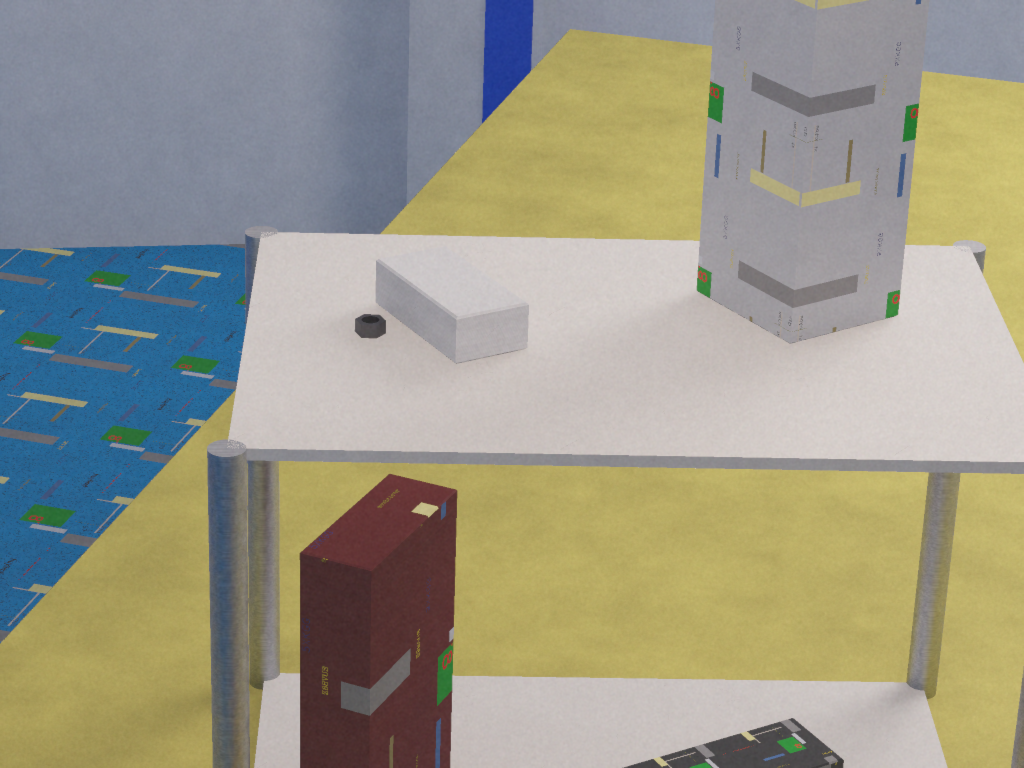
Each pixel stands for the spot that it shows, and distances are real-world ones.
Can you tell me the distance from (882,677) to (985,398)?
1.090 feet

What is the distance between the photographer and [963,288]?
4.456ft

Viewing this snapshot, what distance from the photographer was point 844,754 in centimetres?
145.0

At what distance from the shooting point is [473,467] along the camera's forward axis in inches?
69.09

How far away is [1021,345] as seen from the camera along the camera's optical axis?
195.7cm

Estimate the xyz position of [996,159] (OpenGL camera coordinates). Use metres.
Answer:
(0.408, 0.189, -2.307)

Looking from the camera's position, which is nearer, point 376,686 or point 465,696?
point 376,686

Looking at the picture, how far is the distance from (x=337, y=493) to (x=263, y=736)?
11.54 inches

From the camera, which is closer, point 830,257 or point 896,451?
point 896,451

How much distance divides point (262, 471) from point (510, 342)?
0.230m

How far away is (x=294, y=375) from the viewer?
4.072ft

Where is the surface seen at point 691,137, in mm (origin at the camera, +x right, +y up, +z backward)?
(153, 210, -2333)

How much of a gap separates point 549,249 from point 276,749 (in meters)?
0.301

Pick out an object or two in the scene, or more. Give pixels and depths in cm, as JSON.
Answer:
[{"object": "nut", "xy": [370, 326], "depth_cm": 127.8}]

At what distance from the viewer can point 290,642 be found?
60.98 inches

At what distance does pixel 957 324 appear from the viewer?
131.7 cm

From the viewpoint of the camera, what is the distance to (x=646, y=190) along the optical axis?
2.215m

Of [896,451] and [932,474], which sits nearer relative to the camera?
[896,451]
